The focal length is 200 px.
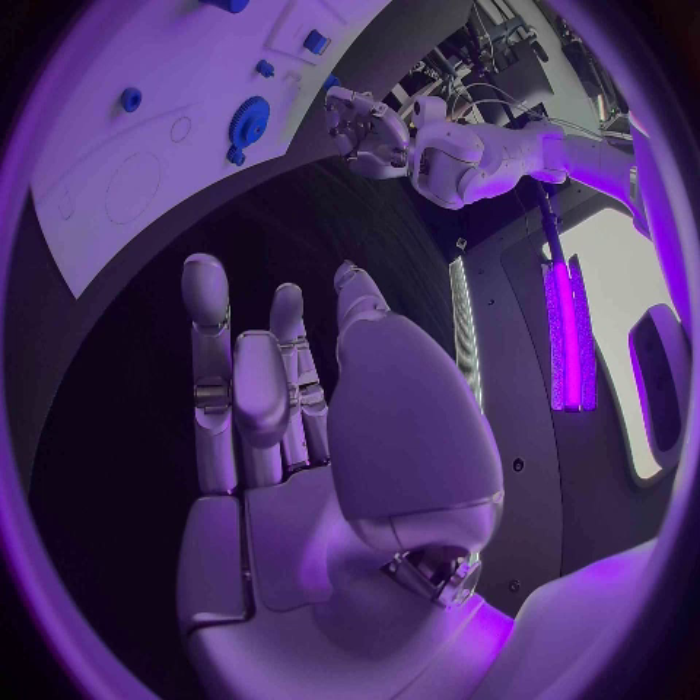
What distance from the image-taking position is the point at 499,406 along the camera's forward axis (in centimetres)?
139.9

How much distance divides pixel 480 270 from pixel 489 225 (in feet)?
2.536

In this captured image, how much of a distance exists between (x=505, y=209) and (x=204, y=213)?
365.2 centimetres

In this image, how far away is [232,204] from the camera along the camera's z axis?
29.2 cm

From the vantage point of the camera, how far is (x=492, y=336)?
1.741 metres

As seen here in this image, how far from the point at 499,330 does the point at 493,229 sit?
5.381 feet

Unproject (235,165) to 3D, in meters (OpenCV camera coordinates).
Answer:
(-0.164, -0.221, 0.219)

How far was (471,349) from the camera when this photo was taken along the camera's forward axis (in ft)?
6.168

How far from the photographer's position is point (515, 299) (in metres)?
1.665

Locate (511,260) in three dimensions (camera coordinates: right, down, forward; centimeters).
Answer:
(215.6, -91.7, 189.3)

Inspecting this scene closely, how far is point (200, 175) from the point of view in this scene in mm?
172

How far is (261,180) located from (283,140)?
0.323 ft

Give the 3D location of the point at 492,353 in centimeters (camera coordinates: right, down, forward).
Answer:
(150.3, 4.0, 166.5)

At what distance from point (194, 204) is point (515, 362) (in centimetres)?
222.5

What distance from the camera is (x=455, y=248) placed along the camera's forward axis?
8.621 ft

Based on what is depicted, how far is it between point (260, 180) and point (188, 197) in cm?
19.8

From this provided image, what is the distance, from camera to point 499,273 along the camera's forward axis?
6.462 feet

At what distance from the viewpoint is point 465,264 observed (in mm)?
2496
